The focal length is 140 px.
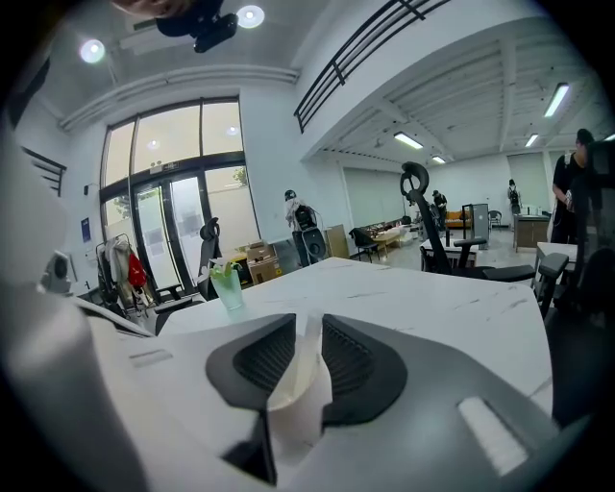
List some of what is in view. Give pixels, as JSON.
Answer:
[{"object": "white paper wall", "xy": [293, 394]}]

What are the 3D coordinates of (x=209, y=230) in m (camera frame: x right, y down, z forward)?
(-0.786, -0.113, 1.006)

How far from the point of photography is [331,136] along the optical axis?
225.9cm

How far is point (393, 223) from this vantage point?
4543 mm

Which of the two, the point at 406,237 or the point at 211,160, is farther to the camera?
the point at 406,237

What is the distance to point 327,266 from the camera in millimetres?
605

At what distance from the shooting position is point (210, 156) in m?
2.444

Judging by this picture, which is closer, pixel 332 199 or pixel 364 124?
pixel 364 124

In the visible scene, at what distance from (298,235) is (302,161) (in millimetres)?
1981

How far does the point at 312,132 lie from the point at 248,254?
2571 millimetres

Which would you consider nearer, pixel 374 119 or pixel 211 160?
pixel 374 119

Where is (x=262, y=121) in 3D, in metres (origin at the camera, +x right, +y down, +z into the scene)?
(-1.048, -2.793, 2.627)

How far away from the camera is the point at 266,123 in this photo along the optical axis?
266.8 cm

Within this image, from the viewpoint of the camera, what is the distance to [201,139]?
2303 millimetres

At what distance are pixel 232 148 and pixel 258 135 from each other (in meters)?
0.641

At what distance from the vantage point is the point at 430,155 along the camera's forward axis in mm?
3429

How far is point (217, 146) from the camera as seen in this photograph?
8.146 ft

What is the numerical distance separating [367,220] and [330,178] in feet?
5.390
